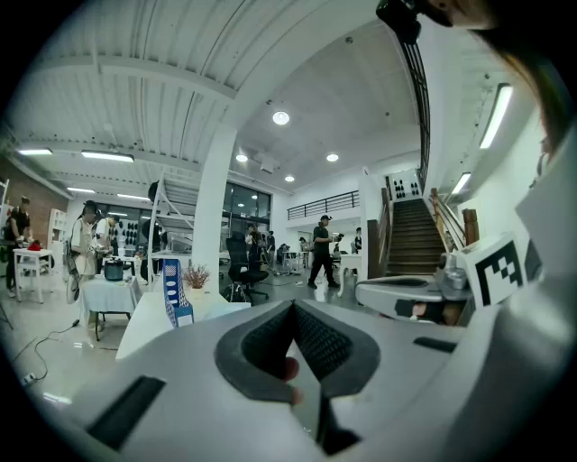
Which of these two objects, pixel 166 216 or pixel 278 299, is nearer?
pixel 166 216

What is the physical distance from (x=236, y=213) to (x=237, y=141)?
11.923 ft

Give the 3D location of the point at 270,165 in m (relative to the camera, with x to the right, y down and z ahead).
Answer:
(-1.010, -3.381, 6.458)

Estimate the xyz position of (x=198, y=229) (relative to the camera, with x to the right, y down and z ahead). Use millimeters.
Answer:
(-901, -24, 1185)

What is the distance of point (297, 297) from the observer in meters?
2.343

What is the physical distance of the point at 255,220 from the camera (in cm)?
777.1

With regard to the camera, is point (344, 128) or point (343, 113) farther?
point (344, 128)

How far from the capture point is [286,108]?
3.865m

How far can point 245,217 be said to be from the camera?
7.383 meters

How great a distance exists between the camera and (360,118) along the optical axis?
13.106ft

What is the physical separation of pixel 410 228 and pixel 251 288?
160.33 inches

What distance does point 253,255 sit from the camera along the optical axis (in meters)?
3.205

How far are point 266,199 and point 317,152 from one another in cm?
415.2

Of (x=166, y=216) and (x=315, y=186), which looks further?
(x=315, y=186)

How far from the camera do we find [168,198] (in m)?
1.689

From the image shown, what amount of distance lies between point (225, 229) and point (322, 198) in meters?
5.370

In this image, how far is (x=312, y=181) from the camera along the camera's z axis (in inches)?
318.52

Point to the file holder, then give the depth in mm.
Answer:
[171, 295], 582 mm
